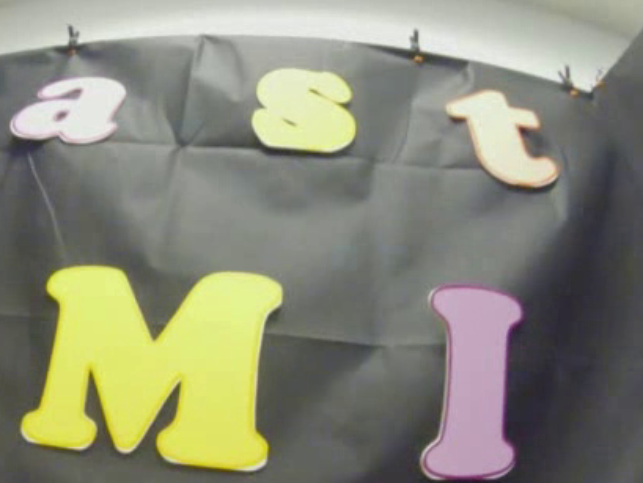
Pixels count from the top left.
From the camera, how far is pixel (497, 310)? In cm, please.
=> Approximately 72.3 cm.
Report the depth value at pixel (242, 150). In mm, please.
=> Approximately 912 mm.
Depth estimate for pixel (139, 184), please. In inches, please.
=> Approximately 33.1 in.
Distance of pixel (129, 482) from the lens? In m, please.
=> Approximately 0.550 m.
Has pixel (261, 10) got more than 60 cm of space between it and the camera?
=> Yes.
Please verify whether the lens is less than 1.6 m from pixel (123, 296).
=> Yes.
